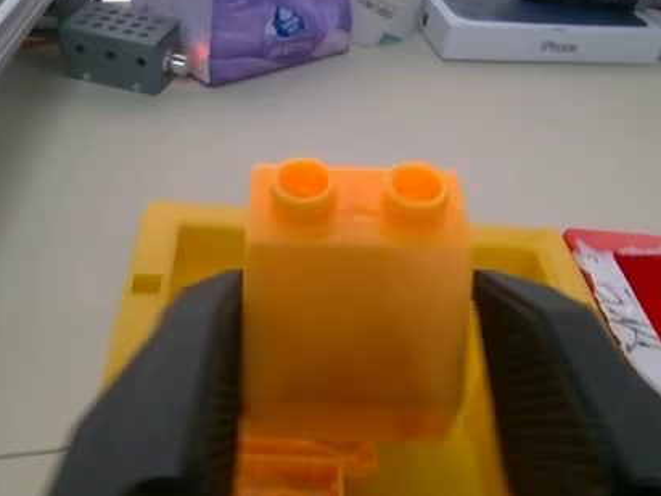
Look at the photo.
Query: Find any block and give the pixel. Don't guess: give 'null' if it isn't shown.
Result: 354,301
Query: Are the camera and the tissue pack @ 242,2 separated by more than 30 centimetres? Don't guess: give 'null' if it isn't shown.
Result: yes
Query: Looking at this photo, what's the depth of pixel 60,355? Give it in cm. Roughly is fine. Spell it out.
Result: twenty-two centimetres
